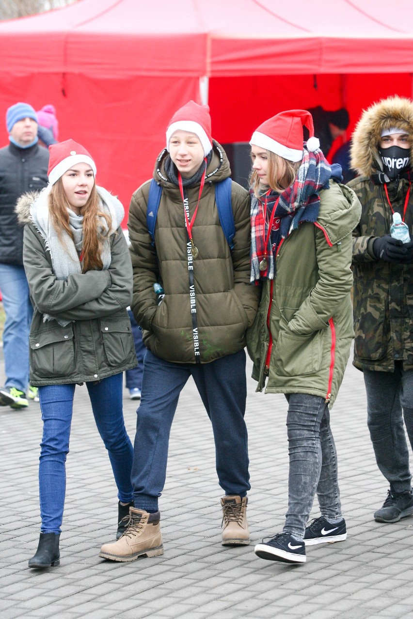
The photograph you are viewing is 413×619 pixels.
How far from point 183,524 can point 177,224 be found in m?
1.71

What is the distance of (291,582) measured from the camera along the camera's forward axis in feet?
24.3

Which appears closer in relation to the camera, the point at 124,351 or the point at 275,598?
the point at 275,598

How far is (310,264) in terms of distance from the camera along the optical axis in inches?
314

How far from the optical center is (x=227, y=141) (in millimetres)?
28516

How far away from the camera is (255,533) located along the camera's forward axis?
28.7 ft

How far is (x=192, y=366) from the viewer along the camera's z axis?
27.8 feet

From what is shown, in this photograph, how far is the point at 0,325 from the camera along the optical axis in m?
24.6

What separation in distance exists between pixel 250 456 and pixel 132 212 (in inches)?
151

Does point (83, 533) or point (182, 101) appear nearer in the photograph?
point (83, 533)

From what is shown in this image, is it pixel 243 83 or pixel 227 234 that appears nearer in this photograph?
pixel 227 234

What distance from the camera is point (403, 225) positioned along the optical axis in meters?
8.55

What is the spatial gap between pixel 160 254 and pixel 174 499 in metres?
2.19

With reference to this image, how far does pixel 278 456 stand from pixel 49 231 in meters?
4.27

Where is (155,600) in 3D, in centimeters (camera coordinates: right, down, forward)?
(-19, 109, 709)

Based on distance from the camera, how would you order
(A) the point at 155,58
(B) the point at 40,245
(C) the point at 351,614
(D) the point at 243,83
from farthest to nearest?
(D) the point at 243,83
(A) the point at 155,58
(B) the point at 40,245
(C) the point at 351,614

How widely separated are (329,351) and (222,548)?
1.06 m

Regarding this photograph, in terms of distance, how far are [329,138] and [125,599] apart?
65.3ft

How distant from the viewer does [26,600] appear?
23.5ft

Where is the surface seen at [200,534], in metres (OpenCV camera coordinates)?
(-0.03, 1.05, 8.83)

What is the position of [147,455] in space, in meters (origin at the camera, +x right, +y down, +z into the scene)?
(-0.26, 0.63, 8.23)

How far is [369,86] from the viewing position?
28.5 m

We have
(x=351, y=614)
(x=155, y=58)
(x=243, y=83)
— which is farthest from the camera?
(x=243, y=83)
